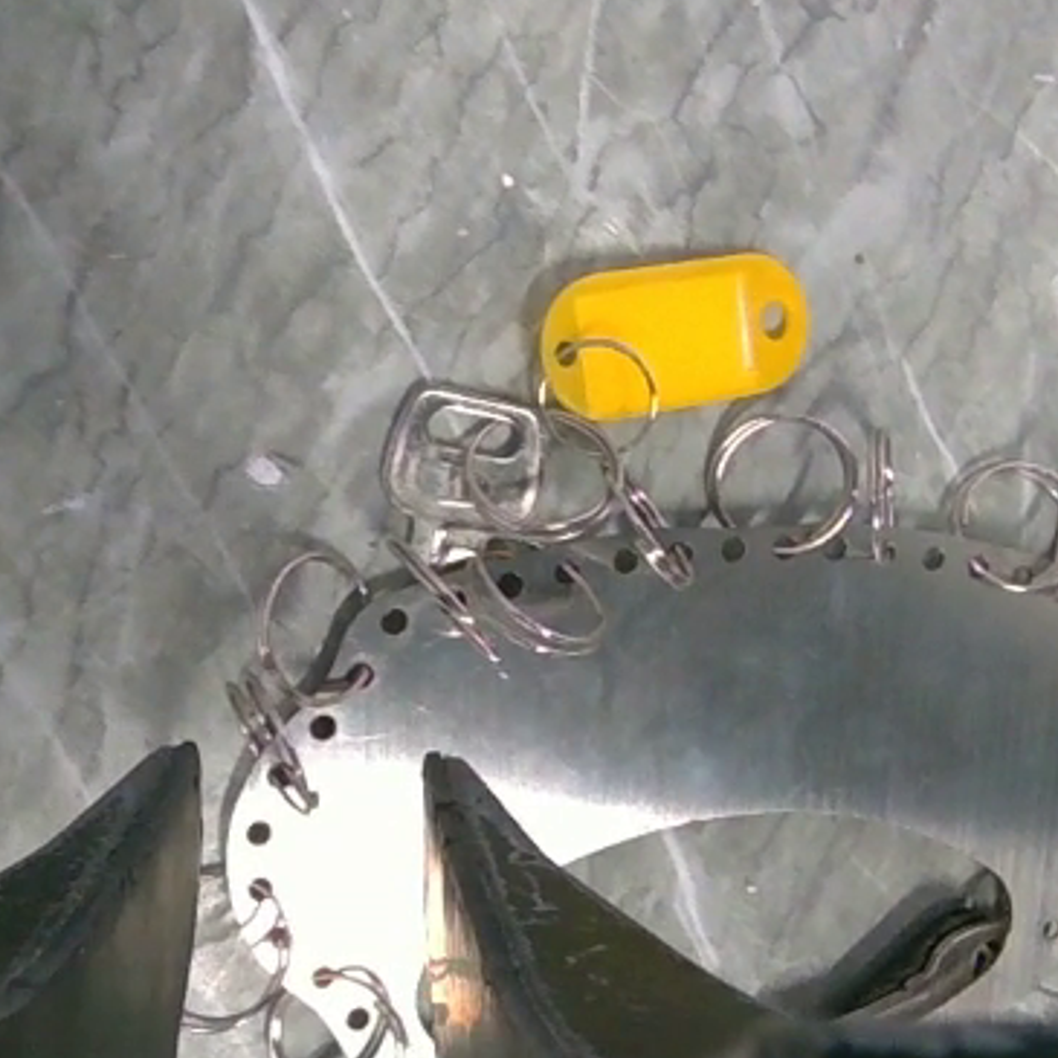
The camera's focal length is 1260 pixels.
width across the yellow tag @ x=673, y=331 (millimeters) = 22
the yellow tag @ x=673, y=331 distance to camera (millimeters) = 192
